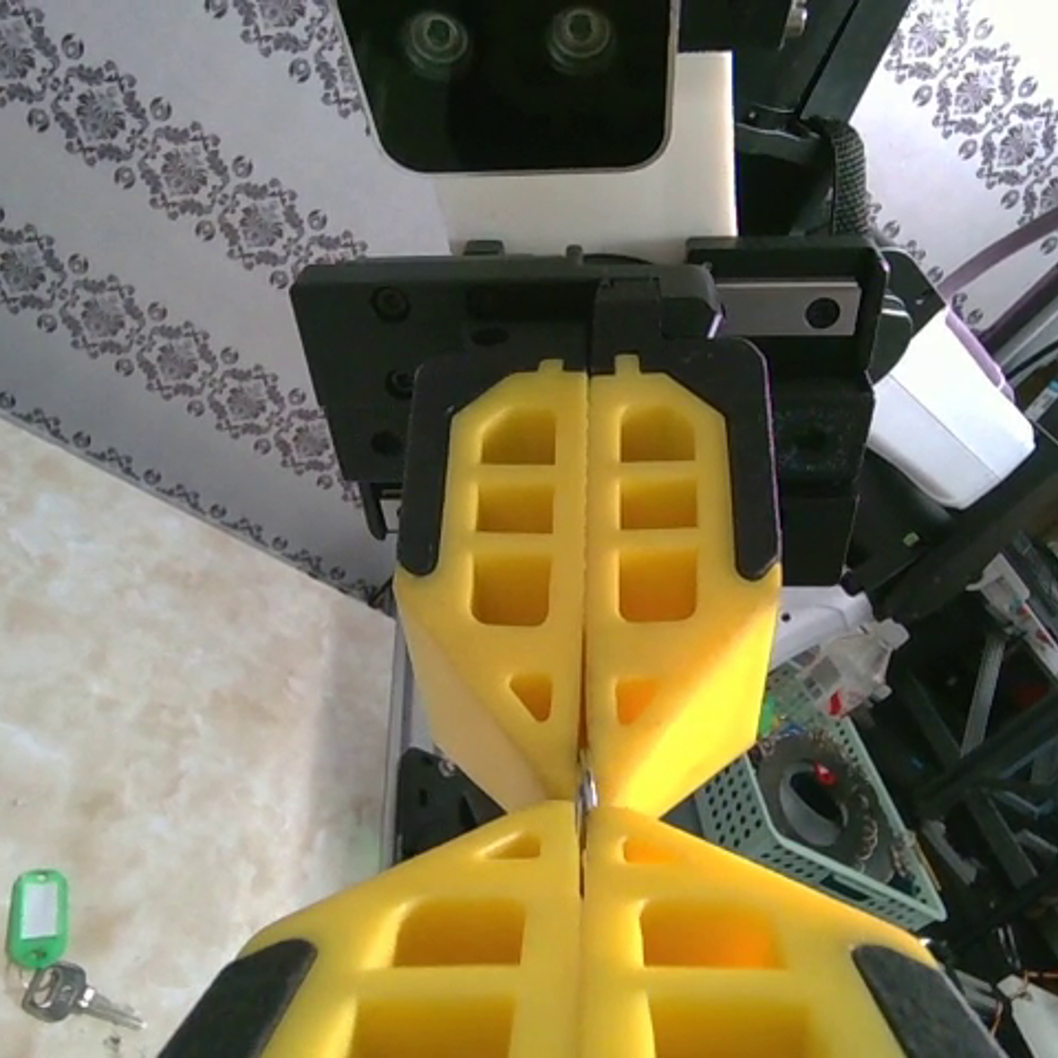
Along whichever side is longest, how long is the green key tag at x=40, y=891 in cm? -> 4.5
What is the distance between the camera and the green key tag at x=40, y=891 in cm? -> 40.8
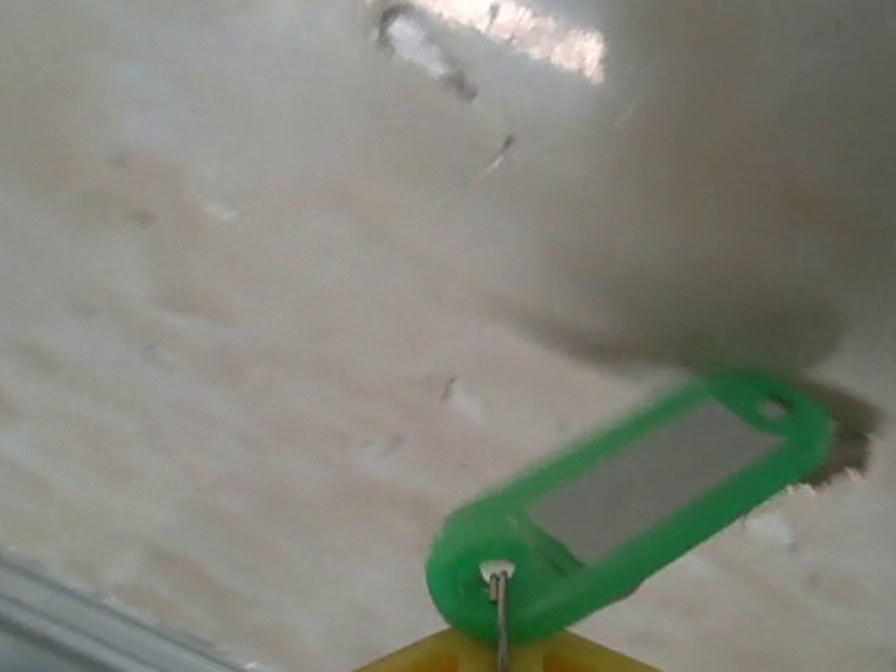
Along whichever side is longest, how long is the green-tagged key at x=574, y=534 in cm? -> 5.0
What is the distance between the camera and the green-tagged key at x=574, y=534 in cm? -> 9.6
